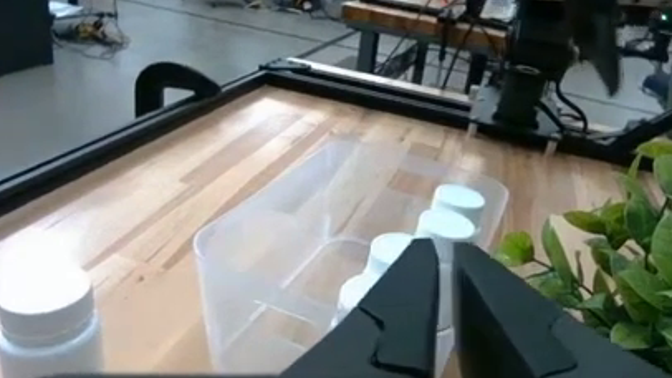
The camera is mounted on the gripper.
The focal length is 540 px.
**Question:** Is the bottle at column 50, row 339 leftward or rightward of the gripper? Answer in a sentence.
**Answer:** The lateral correction needed for the bottle at column 50, row 339 is to the left.

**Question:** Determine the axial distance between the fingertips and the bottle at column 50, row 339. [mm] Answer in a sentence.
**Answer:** Looking down the gripper's axis, the fingertips are behind the bottle at column 50, row 339 by 92 mm.

